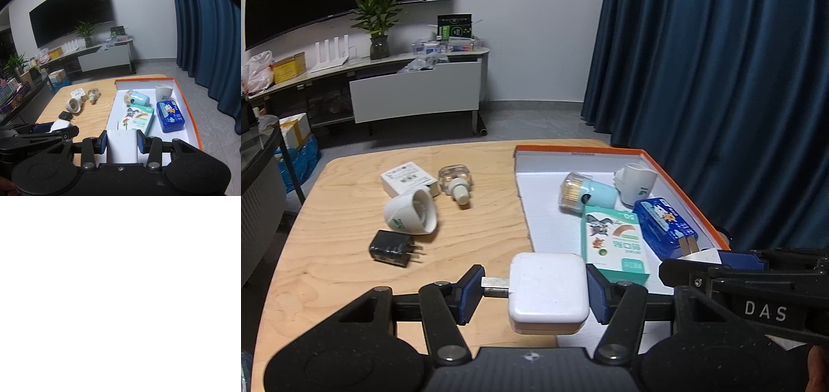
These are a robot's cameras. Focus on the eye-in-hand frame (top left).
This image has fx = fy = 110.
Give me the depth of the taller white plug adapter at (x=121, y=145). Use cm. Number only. 12.1
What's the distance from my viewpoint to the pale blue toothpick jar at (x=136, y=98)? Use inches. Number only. 12.7
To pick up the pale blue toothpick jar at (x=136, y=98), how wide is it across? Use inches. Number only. 1.5
